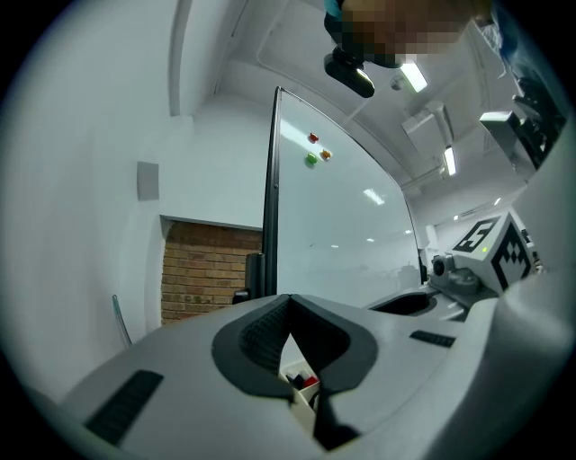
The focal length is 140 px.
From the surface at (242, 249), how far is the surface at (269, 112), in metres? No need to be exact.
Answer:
The distance from the surface at (242, 249) to the surface at (269, 112) is 1.65 metres.
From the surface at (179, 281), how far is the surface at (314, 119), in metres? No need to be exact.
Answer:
The distance from the surface at (179, 281) to the surface at (314, 119) is 1.11 metres.
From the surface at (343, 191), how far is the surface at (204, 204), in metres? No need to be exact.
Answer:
The distance from the surface at (343, 191) to the surface at (204, 204) is 0.84 metres.
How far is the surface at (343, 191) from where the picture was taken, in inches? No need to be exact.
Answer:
From the viewpoint of this photo, the surface at (343, 191) is 13 inches away.
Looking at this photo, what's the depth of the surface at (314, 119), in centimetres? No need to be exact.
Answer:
Looking through the camera, the surface at (314, 119) is about 39 centimetres away.
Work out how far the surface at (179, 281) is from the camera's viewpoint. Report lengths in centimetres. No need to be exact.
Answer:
The surface at (179, 281) has a depth from the camera of 70 centimetres.
